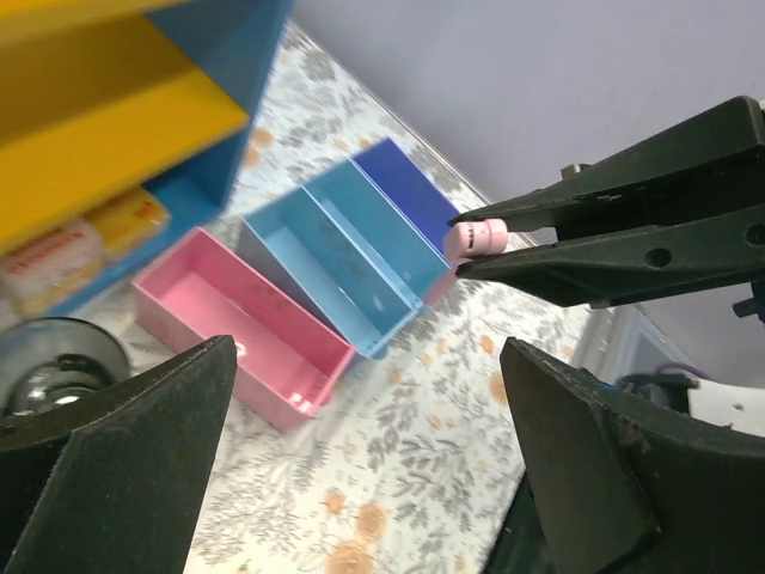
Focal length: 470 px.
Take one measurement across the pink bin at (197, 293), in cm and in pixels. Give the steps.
Real span ~ 17.2 cm
Opposite edges: (153, 263), (327, 399)
Span in pixels = sqrt((327 - 153)**2 + (399 - 263)**2) = 221 px
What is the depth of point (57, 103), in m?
0.30
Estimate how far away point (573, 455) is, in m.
0.10
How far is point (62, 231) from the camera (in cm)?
34.2
